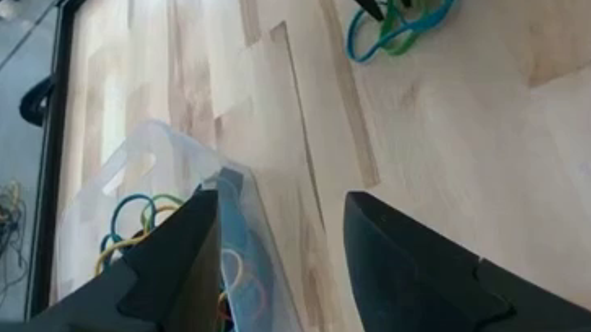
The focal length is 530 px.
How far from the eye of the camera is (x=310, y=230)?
329 millimetres

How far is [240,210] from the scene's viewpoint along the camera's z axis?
0.357 metres

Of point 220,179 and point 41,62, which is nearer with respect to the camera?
point 220,179

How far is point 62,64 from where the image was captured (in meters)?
0.666

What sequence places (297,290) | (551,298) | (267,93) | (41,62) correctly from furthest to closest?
(41,62) → (267,93) → (297,290) → (551,298)

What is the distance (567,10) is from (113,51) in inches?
18.87

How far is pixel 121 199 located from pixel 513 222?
354mm

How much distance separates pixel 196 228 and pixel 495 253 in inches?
7.93

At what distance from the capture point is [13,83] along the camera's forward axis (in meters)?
3.392

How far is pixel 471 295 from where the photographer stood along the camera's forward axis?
0.068 metres

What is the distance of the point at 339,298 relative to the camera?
30.4 cm

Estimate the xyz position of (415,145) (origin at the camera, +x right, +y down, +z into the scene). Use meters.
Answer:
(0.064, -0.012, 0.295)

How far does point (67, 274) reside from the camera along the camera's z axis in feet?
1.731

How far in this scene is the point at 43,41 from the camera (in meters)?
3.242

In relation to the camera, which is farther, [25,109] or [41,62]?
[41,62]

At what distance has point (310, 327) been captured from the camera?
31.3cm

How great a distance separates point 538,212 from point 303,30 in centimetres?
20.4

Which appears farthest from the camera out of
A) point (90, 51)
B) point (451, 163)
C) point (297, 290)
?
point (90, 51)

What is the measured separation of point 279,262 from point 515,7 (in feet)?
0.651

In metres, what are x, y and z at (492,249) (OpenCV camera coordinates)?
(0.089, 0.038, 0.256)

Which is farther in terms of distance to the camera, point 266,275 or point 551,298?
point 266,275

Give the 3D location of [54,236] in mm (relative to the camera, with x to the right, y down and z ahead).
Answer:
(-269, 79, 569)

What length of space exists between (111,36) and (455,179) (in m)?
0.474
